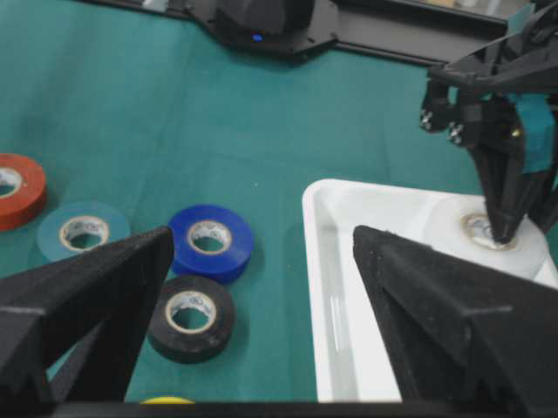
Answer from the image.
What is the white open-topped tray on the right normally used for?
Holding or sorting items
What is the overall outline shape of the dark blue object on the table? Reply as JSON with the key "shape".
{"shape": "round"}
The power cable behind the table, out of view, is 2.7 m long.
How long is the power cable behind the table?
The power cable is 2.7 m long.
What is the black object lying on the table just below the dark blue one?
A roll of tape
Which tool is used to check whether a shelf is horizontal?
A spirit level
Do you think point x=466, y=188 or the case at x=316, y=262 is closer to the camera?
the case at x=316, y=262
